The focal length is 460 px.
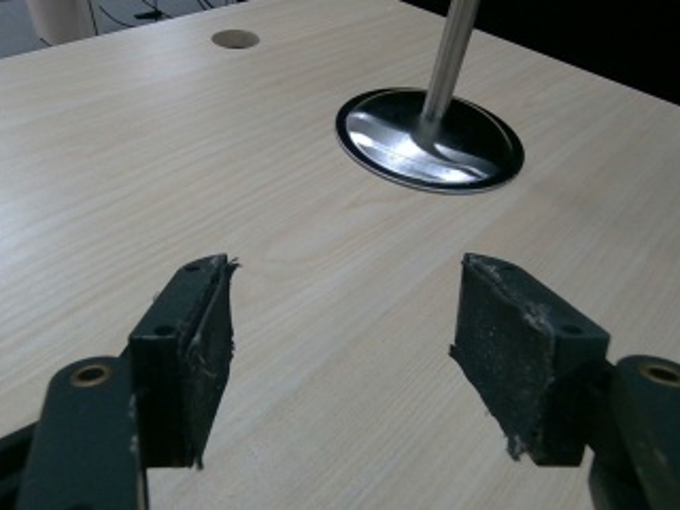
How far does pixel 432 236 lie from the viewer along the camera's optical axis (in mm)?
293

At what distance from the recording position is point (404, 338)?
0.775ft

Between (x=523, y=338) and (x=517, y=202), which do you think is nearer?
(x=523, y=338)

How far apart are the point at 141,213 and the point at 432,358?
18.7 cm

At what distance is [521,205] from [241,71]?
0.270 m

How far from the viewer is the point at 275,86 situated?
0.404m

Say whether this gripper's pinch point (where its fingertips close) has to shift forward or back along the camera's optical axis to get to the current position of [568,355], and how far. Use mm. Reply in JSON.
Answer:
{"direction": "back", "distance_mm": 42}

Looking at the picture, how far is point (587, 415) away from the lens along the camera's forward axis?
0.073 m

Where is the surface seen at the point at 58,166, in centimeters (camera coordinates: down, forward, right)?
(-5.8, 29.2, -18.6)

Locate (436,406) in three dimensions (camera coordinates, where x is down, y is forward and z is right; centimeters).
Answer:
(6.9, 21.3, 4.4)

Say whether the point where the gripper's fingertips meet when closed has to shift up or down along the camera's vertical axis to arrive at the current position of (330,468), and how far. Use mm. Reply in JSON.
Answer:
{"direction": "down", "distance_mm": 79}

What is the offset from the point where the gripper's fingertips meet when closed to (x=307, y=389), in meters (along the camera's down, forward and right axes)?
(0.054, 0.095, -0.017)

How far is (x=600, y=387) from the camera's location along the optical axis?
7.1cm

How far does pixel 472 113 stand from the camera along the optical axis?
0.390 meters

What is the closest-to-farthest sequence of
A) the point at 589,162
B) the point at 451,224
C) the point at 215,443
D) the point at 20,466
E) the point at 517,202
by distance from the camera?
the point at 20,466 < the point at 215,443 < the point at 451,224 < the point at 517,202 < the point at 589,162

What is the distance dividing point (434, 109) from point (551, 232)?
0.411 ft

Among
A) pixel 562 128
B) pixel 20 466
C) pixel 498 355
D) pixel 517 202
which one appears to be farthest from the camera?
pixel 562 128

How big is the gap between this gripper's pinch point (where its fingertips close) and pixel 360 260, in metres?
0.157

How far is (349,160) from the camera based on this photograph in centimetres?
33.9

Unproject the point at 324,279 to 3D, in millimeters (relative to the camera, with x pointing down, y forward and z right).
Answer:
(14, 256, -9)

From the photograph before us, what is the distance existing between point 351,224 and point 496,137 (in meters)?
0.160

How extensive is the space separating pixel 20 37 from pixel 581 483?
213.8cm

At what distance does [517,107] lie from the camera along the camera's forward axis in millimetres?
434

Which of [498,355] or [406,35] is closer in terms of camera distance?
[498,355]

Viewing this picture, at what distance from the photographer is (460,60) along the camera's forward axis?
32.7 cm

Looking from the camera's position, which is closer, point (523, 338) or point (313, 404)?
point (523, 338)

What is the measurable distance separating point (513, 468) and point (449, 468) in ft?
0.091
